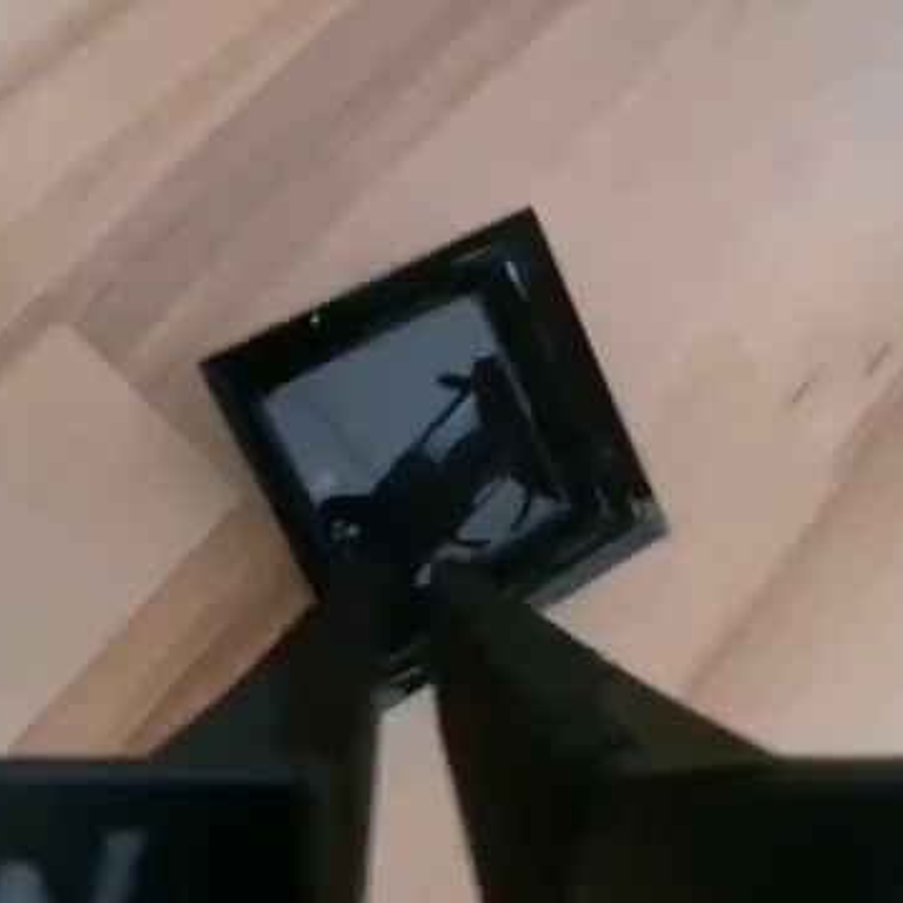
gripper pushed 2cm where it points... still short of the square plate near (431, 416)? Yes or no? Yes.
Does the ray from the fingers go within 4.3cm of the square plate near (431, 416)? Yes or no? Yes.
